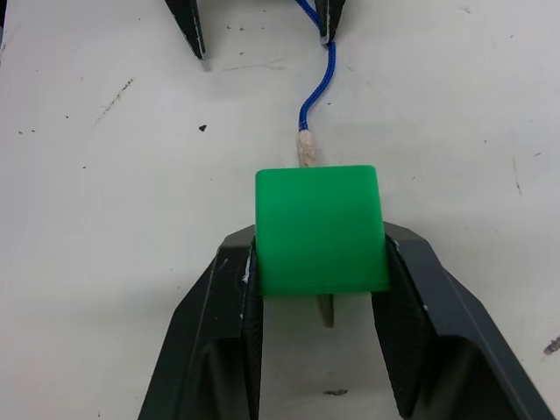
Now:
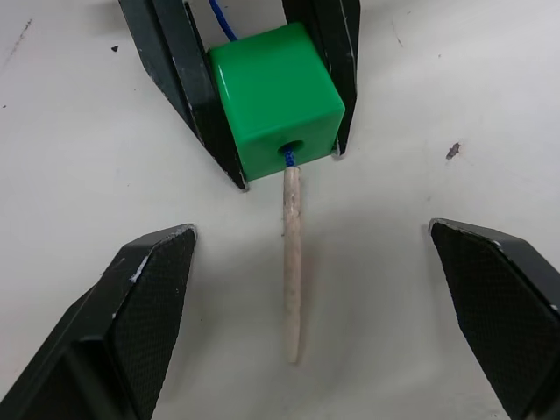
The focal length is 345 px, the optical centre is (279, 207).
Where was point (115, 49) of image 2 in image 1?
[202, 129]
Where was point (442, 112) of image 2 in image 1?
[550, 289]
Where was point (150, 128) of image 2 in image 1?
[216, 226]
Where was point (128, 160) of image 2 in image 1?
[186, 256]
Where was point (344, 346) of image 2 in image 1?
out of view
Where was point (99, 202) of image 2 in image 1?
[146, 295]
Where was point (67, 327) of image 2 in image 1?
on the gripper
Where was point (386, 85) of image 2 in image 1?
[489, 238]
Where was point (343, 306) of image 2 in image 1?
out of view
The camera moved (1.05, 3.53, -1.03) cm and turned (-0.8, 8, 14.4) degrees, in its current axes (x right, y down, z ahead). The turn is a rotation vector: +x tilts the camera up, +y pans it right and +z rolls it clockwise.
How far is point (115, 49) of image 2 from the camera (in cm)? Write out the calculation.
In image 1: (202, 129)
Lens distortion: small
Corrected for the turn = (202, 129) rotated by (0.8, -8, -14.4) degrees = (131, 149)
Parallax in y = 149 - 49 = 100 px
Pixels from centre = 149 - 207 = -58 px
Depth = (focal length * move down - pixels from centre * move ahead) / parallax = (345 * 3.53 - (-58) * (-1.03)) / 100 = (1217.85 - 59.74) / 100 = 1158.11 / 100 = 11.6 cm
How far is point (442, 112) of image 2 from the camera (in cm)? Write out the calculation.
In image 1: (550, 289)
Lens distortion: too large to triangulate
Depth by eye: about 11.5 cm
